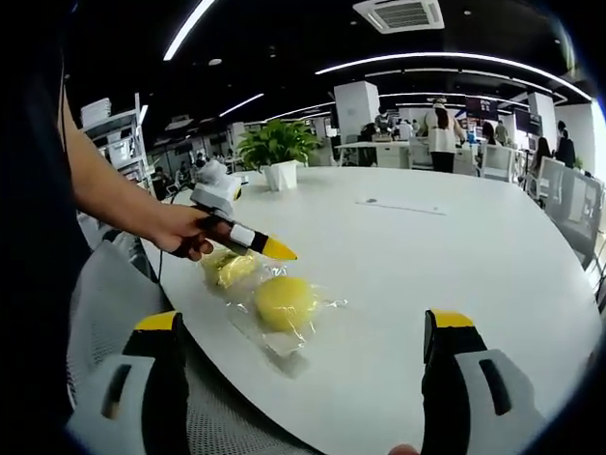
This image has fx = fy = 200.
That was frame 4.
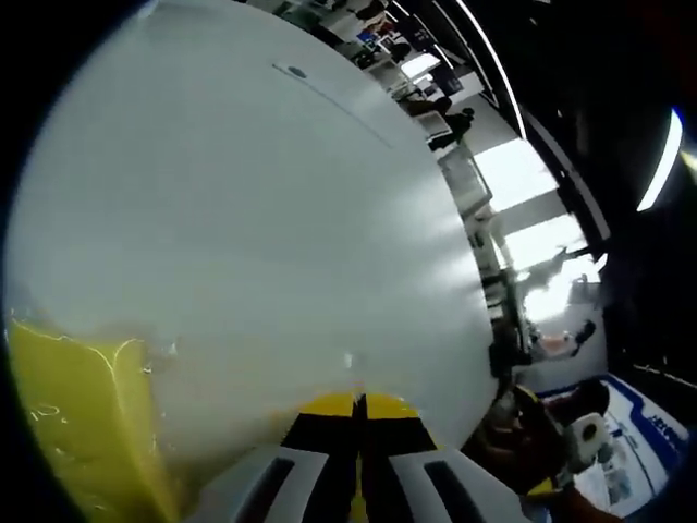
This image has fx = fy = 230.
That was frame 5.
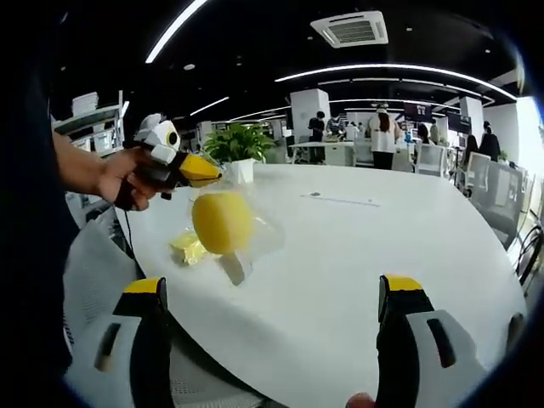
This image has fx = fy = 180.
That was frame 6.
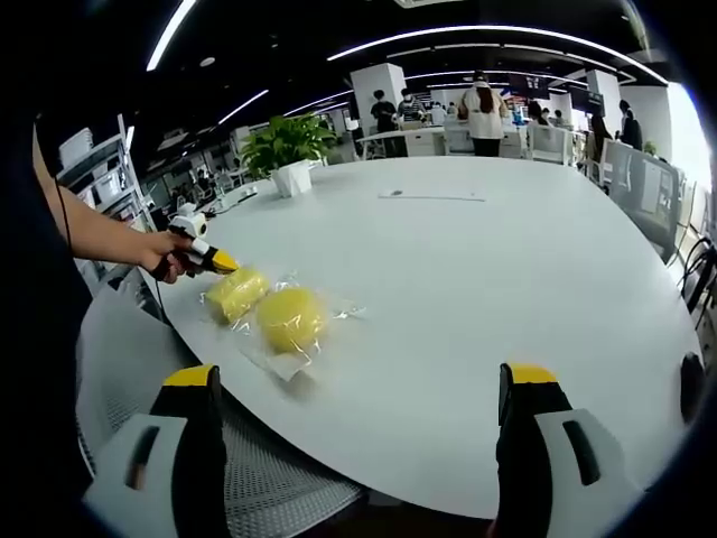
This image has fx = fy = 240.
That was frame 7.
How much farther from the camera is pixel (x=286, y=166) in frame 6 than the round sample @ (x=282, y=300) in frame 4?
103.7 centimetres
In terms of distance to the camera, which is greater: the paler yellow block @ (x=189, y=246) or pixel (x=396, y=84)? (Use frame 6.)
pixel (x=396, y=84)
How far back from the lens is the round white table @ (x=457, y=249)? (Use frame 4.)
31.7 centimetres
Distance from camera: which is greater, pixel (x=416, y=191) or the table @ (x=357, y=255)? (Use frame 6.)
pixel (x=416, y=191)
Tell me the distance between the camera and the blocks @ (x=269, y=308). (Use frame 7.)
26.6 centimetres
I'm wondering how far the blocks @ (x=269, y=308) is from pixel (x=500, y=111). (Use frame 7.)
285.5 centimetres
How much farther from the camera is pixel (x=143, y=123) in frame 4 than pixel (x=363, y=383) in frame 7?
328.4 centimetres
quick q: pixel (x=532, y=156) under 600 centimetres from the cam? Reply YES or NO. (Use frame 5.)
YES
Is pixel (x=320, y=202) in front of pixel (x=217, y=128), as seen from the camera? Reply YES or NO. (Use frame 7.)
YES
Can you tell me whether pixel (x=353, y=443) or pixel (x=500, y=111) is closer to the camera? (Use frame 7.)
pixel (x=353, y=443)
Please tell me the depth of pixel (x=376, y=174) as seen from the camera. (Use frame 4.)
95.5 centimetres
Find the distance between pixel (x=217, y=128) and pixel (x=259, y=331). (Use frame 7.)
691.5 centimetres
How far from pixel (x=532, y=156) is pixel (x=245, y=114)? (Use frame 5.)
564.7 centimetres
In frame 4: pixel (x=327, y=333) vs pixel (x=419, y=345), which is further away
pixel (x=327, y=333)
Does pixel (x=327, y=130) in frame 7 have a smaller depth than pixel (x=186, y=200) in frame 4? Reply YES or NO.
YES
